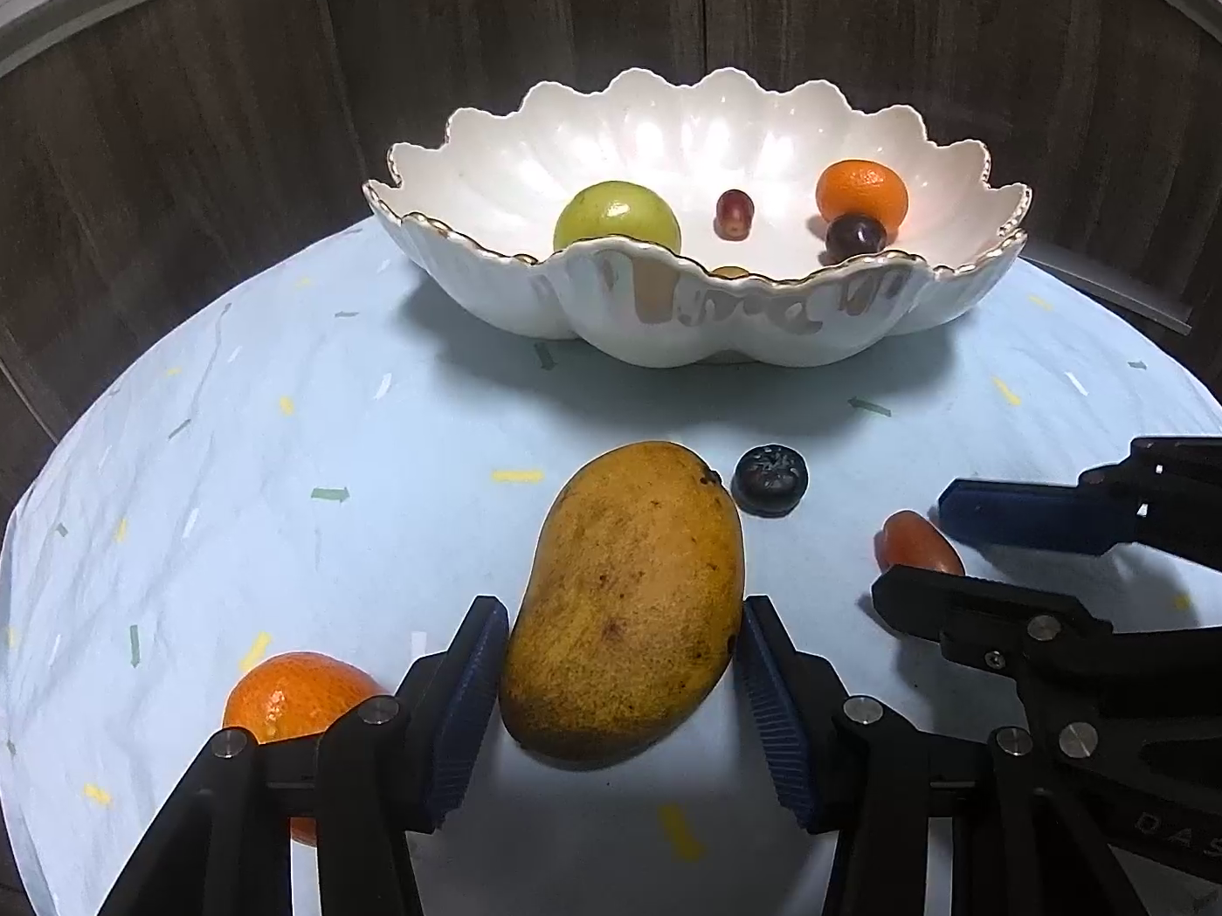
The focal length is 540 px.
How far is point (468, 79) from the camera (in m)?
0.398
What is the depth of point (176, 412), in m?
0.198
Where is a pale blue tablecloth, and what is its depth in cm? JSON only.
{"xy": [279, 437], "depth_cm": 18.0}
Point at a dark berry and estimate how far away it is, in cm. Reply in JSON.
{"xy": [770, 479], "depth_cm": 14.4}
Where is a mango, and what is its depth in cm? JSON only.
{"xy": [624, 602], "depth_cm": 10.1}
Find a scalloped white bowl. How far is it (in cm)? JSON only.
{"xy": [804, 333], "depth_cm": 13.2}
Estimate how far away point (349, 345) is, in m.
0.214
